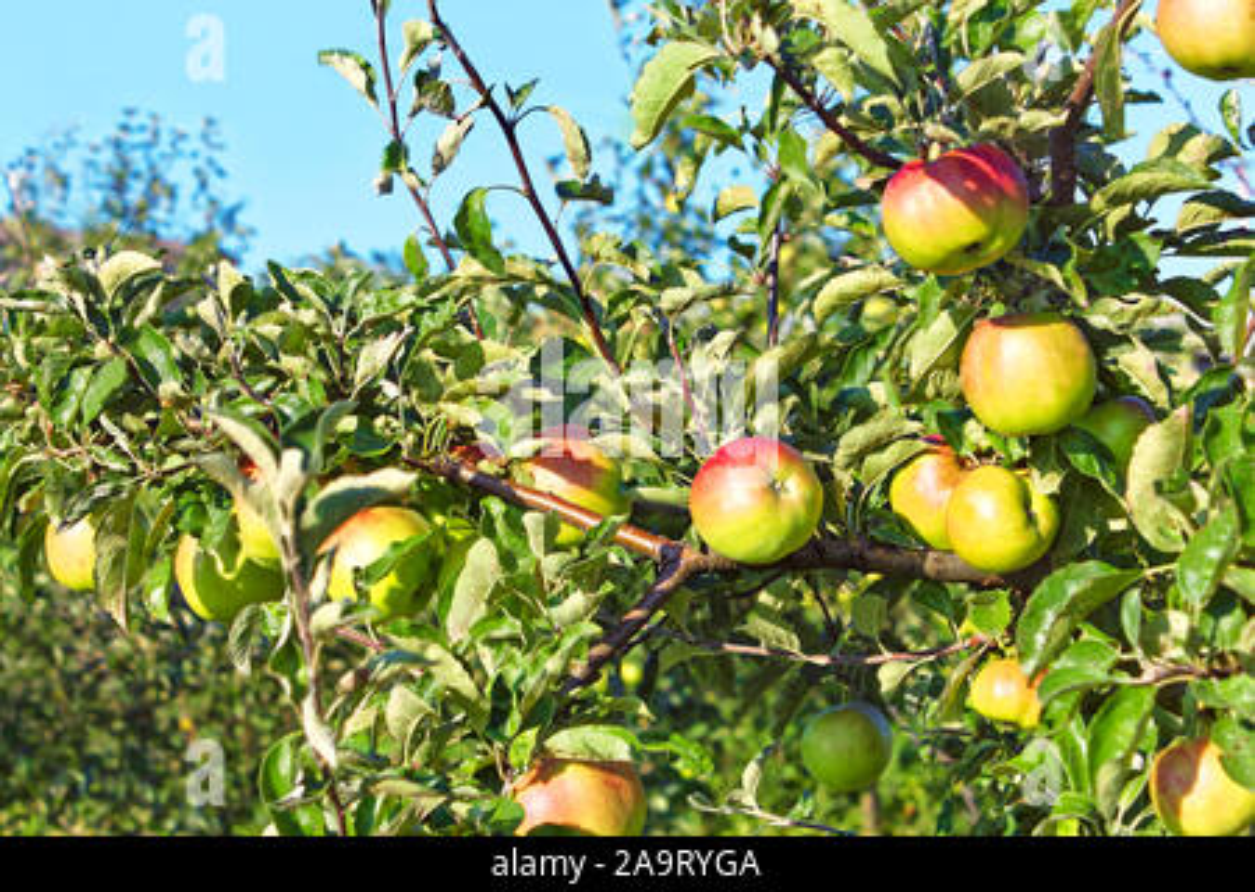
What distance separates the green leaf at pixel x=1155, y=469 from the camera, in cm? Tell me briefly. From the viewpoint of this photo, the green leaf at pixel x=1155, y=469 is 101.9 centimetres away.
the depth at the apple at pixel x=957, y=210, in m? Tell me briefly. The distance from the camera to the apple at pixel x=957, y=210 is 1.012 metres.
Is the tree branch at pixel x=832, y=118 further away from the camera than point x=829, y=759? No.
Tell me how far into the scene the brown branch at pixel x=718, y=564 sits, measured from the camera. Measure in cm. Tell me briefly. In camera coordinates, the brown branch at pixel x=718, y=564 has a depth of 116.3 centimetres.
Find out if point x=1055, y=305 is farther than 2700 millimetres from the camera No.
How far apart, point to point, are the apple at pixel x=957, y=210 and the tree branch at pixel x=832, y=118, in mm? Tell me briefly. From the apple at pixel x=957, y=210 to the tree branch at pixel x=832, y=118 it is 103 millimetres.
